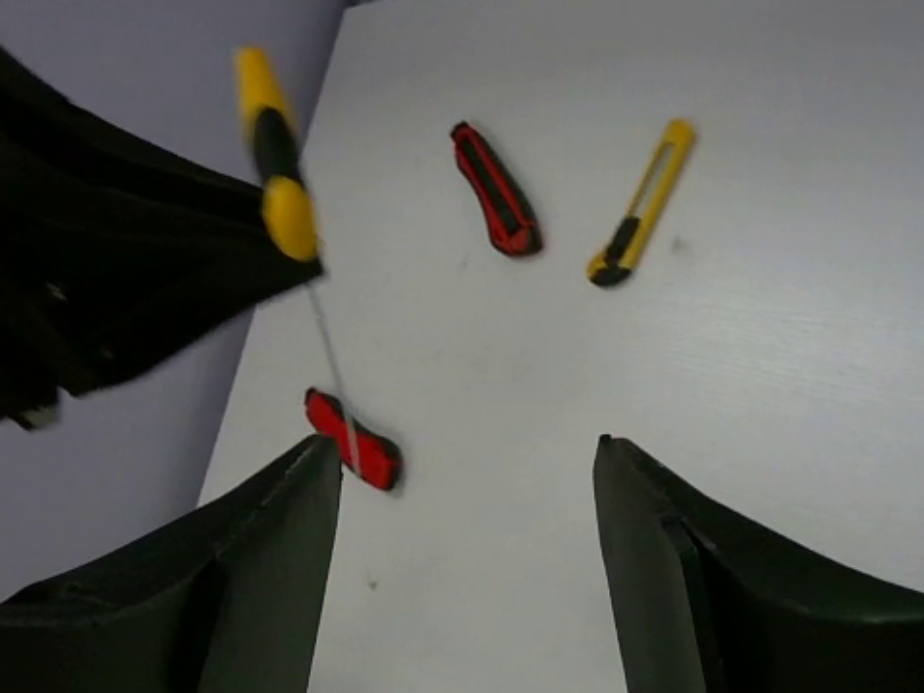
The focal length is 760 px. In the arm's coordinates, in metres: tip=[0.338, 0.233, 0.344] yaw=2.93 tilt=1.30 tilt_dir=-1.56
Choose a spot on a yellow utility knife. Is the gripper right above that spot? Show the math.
Yellow utility knife: at (614, 263)
Going straight down, the gripper lands at: (875, 565)
Error right in the image ≈ -0.128 m
Error up in the image ≈ 0.210 m
Image right, in the arm's axes = (cos(yaw), sin(yaw)) = (cos(2.93), sin(2.93)) = (-0.978, 0.210)
Image up, in the arm's axes = (-sin(yaw), cos(yaw)) = (-0.210, -0.978)
Move = error right × image right + error up × image up = -0.128 × (-0.978, 0.210) + 0.210 × (-0.210, -0.978) = (0.081, -0.232) m
New position = tip + move = (0.338, 0.233) + (0.081, -0.232) = (0.419, 0.001) m
Distance to move = √(0.081² + (-0.232)²) = 0.246 m
Lined up (within 0.02 m)? 0.246 ≥ 0.02, so no
